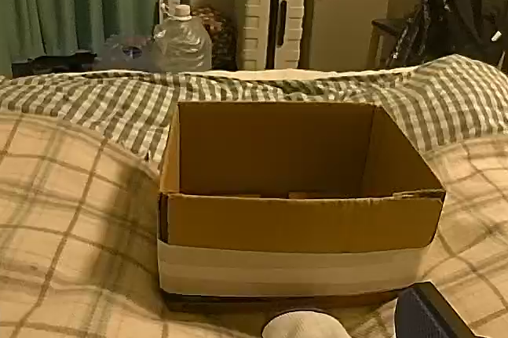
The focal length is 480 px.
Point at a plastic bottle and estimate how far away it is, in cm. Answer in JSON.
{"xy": [180, 43], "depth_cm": 189.6}
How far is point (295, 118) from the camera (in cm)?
49.9
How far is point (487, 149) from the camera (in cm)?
50.3
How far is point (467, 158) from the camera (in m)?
0.497
